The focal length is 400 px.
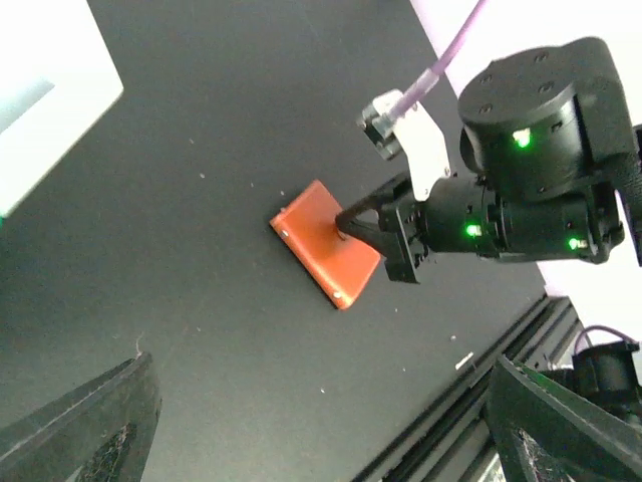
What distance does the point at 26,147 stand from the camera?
0.669ft

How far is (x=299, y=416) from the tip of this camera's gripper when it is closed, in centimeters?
23.0

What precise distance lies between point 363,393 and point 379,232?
14.6 centimetres

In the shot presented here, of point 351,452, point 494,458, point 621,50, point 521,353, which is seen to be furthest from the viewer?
point 621,50

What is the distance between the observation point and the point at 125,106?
11.70 inches

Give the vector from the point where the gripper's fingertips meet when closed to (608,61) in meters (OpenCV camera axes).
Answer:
(0.127, -0.114, 0.077)

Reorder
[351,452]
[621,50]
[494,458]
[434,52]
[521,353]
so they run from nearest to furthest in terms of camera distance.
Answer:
1. [351,452]
2. [494,458]
3. [521,353]
4. [621,50]
5. [434,52]

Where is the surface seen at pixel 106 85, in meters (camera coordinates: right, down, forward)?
(-0.140, -0.103, 0.255)

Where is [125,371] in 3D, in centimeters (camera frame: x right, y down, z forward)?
(-4.1, 2.6, 8.1)

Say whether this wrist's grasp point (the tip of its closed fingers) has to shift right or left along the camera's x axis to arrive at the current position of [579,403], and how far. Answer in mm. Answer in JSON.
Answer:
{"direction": "right", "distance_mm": 45}

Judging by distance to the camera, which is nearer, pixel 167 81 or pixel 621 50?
pixel 167 81

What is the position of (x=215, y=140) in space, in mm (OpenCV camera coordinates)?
(-92, -90, 340)

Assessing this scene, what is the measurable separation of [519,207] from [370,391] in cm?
21.0

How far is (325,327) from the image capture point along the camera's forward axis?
1.141 feet

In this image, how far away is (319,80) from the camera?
46.7cm

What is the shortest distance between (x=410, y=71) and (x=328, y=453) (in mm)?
568

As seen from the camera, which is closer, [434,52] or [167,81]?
[167,81]

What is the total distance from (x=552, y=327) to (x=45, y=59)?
2.367 feet

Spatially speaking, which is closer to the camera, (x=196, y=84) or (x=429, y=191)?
(x=429, y=191)

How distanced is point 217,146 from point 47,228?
0.487ft

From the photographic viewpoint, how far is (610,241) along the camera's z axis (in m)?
0.231

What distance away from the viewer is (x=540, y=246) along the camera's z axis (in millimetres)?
238

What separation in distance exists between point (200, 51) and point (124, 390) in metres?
0.360

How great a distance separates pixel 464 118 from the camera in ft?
0.653

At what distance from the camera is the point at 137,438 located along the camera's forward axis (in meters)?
0.085

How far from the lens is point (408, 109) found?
0.279 metres

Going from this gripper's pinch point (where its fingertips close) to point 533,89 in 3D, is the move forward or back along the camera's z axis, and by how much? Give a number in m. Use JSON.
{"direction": "forward", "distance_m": 0.087}
